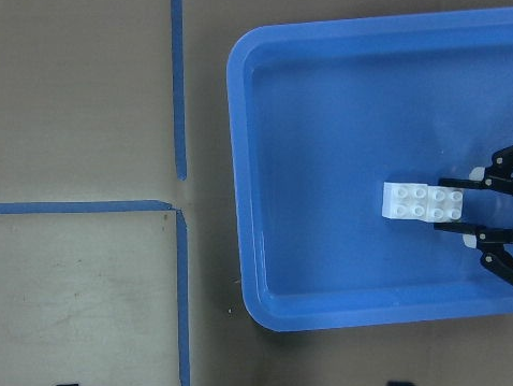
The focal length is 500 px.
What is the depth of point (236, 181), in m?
0.431
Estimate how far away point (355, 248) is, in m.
0.469
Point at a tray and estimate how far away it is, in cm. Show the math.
Location: (324, 111)
Opposite edges: (379, 17), (402, 321)
Size in the image = sqrt((402 - 379)^2 + (321 - 17)^2) = 305 px
Real size: about 26.5 cm
Distance = focal length * real size / size in the image = 500 * 26.5 / 305 = 43.4 cm
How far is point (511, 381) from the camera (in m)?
0.482
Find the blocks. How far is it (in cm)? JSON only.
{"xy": [423, 200], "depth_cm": 44.3}
